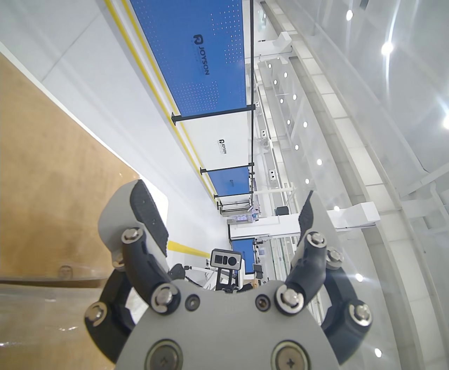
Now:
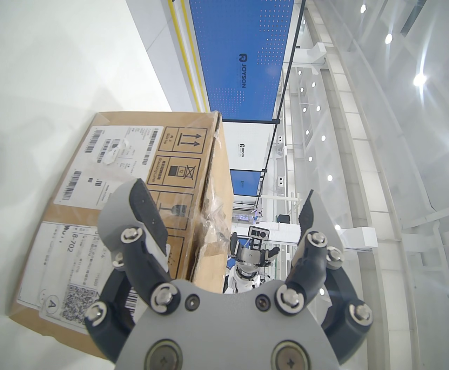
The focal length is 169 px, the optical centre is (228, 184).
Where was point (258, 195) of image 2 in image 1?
[251, 192]
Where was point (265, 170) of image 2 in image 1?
[252, 164]
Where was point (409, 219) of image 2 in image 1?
[407, 187]
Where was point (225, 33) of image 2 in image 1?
[173, 16]
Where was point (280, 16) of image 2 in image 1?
out of view
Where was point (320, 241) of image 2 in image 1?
on the gripper
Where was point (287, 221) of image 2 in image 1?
[286, 212]
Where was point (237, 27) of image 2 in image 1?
[185, 8]
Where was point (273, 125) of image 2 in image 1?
[249, 112]
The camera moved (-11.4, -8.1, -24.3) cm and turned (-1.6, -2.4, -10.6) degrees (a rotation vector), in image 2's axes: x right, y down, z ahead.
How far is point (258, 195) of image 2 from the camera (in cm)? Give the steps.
Same point in image 1: (251, 192)
Lens distortion: small
Without the rotation = (251, 192) rotated by (1.6, 2.4, 10.6) degrees = (257, 192)
Shift in y = 192 - 195 = -3 px, too small to triangulate
Estimated depth ≈ 452.0 cm
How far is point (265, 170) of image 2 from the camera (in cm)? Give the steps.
Same point in image 1: (252, 164)
Lens distortion: small
Without the rotation = (252, 164) rotated by (1.6, 2.4, 10.6) degrees = (263, 165)
Shift in y = 165 - 170 = -5 px, too small to triangulate
Estimated depth ≈ 355.4 cm
